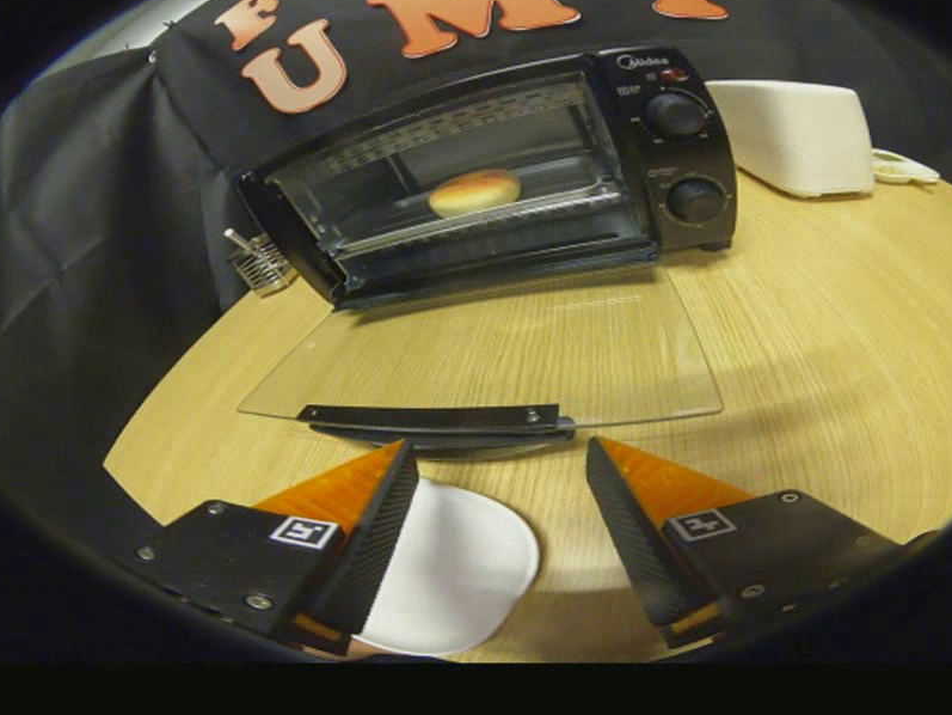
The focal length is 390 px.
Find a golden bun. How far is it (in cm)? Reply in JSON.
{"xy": [484, 188], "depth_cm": 30.0}
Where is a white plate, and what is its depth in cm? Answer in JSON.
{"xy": [464, 568], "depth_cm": 13.7}
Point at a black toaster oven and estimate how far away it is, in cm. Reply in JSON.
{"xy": [351, 197], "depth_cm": 34.5}
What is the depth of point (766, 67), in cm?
49.7
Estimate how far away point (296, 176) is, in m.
0.268
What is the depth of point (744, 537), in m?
0.061
